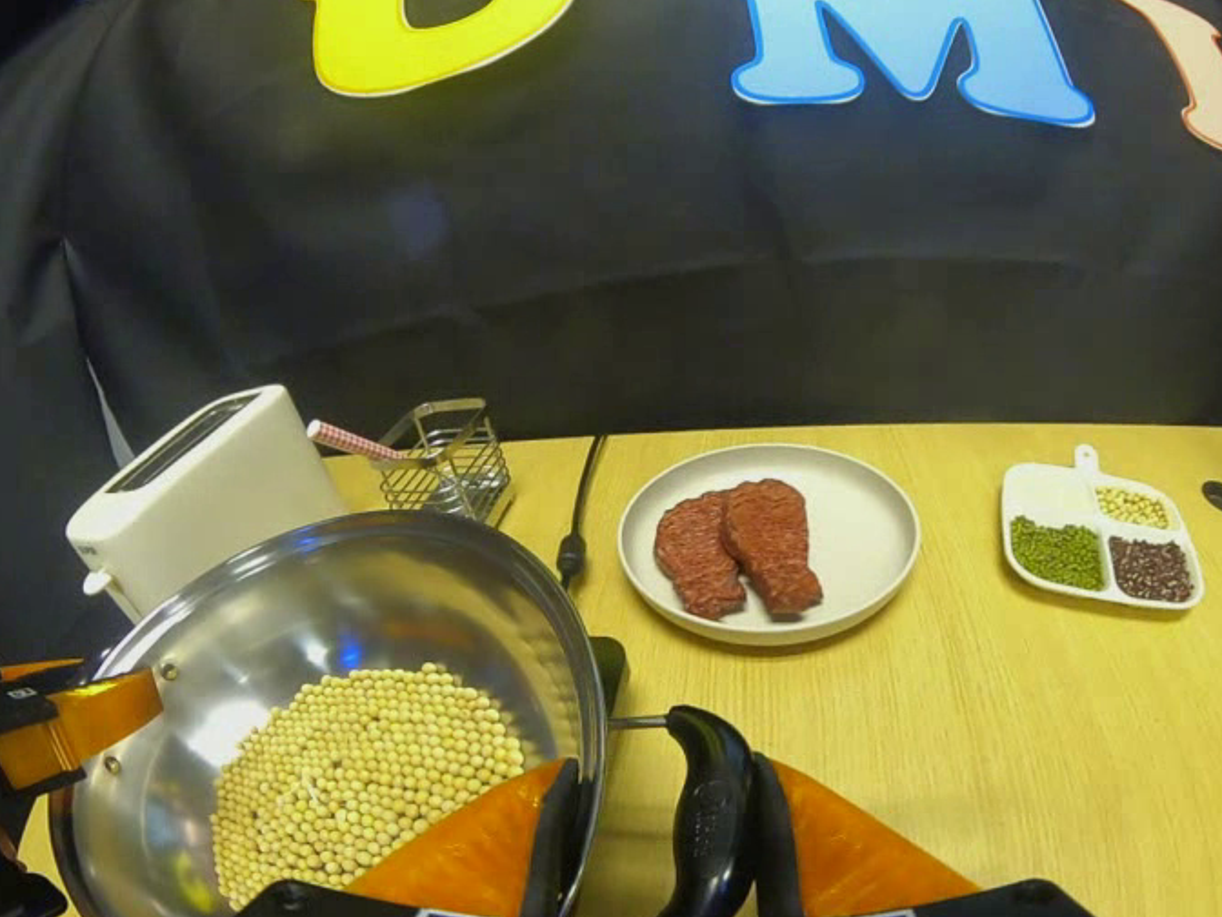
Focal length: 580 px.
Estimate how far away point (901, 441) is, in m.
0.524
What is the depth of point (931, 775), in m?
0.250
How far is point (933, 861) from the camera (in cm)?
8.4
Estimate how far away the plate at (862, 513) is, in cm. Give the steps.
Physical size ≈ 21.1 cm
Opposite edges: (619, 544), (919, 544)
Size in pixels = 919 - 619 = 300 px
Depth = focal length * physical size / size in pixels = 580 * 21.1 / 300 = 40.8 cm
